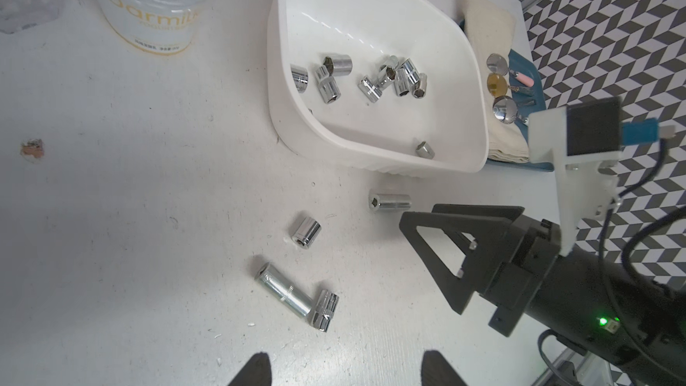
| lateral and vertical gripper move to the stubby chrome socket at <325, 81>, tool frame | 2 mm left and 73 mm up |
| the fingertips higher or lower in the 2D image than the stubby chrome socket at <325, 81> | lower |
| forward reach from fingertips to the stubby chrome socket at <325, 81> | 229 mm |
